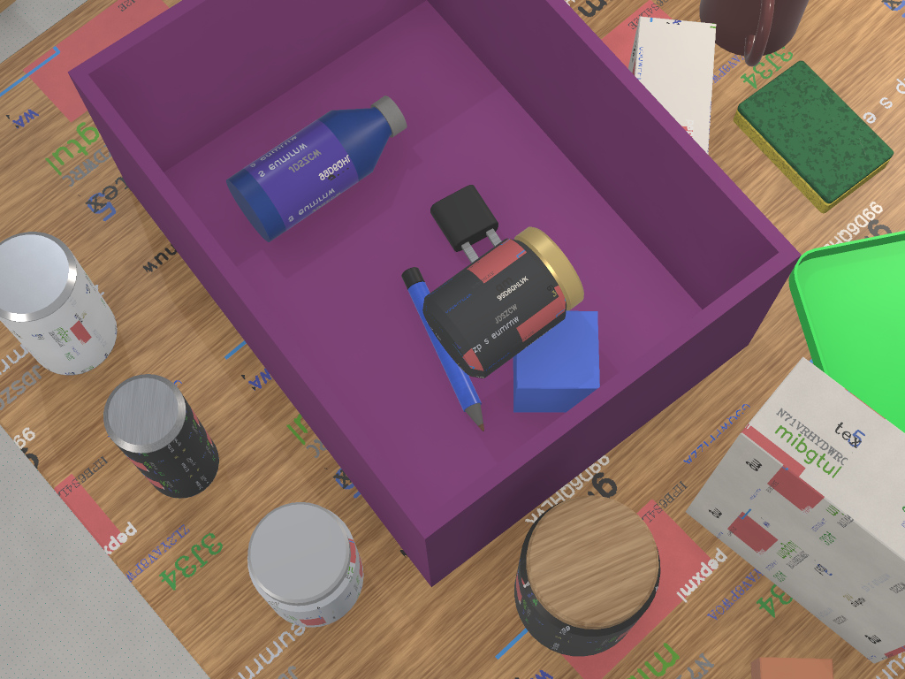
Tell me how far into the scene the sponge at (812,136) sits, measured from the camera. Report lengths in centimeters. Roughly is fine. roughly 105 cm
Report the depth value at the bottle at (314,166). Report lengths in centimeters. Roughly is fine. roughly 101 cm
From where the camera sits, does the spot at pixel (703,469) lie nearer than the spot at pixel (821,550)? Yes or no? no
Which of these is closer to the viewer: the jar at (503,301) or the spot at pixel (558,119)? the jar at (503,301)
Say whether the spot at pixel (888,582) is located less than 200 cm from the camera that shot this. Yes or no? yes
